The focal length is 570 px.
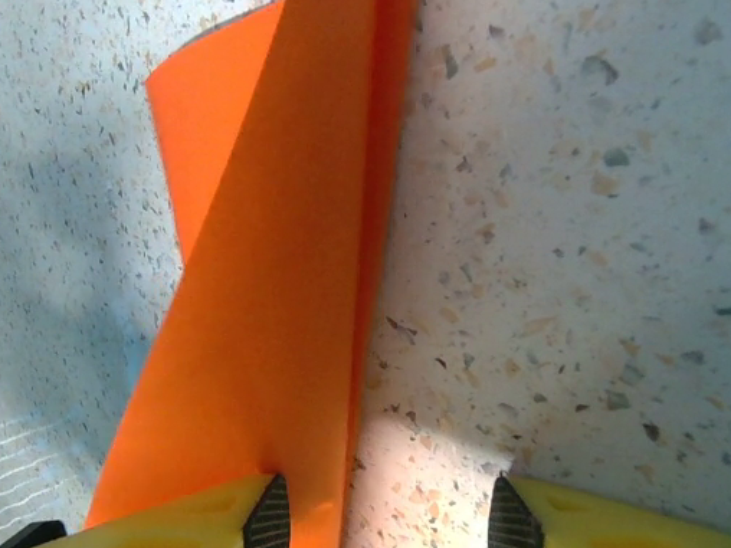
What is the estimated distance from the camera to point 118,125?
0.153 metres

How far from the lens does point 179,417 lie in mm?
97

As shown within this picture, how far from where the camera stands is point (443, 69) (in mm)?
81

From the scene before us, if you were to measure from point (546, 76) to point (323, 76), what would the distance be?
0.102ft

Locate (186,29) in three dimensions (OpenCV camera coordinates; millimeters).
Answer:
(-38, -52, 123)

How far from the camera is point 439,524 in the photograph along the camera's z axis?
0.337 ft

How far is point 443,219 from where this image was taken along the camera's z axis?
87 mm

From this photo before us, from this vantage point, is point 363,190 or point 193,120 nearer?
point 363,190

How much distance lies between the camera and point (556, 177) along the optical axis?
7.3 centimetres

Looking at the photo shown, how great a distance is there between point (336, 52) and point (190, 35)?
0.056 metres

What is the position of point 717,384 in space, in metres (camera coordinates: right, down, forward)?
(0.042, 0.013, 0.065)

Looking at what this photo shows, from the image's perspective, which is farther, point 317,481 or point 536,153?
point 317,481

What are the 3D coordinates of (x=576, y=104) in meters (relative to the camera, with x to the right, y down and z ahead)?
(0.026, -0.021, 0.069)

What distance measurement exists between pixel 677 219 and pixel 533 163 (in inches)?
0.77

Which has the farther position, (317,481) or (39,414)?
(39,414)

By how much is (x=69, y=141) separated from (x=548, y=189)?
159mm

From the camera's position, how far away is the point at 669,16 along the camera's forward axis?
60mm

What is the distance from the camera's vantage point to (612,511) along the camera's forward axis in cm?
7.2

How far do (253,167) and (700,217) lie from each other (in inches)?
2.38

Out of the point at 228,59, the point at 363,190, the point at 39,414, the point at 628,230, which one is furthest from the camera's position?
the point at 39,414

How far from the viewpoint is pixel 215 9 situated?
0.375 feet

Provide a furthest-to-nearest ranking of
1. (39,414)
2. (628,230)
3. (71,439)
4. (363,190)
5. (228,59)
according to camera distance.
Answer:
(39,414) > (71,439) > (228,59) > (363,190) > (628,230)

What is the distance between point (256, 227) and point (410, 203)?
0.97 inches
